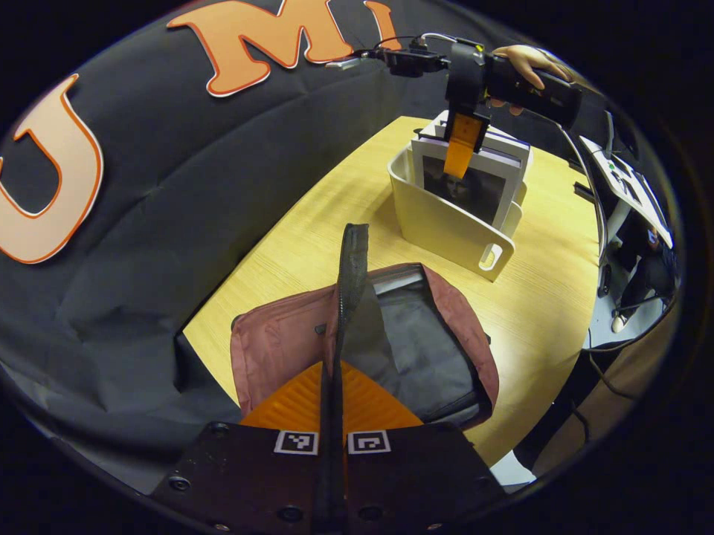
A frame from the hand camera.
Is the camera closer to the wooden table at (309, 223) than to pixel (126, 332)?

no

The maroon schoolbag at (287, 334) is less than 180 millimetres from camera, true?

no

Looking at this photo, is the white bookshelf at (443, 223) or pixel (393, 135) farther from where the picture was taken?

pixel (393, 135)

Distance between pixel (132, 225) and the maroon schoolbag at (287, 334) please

around 315 millimetres

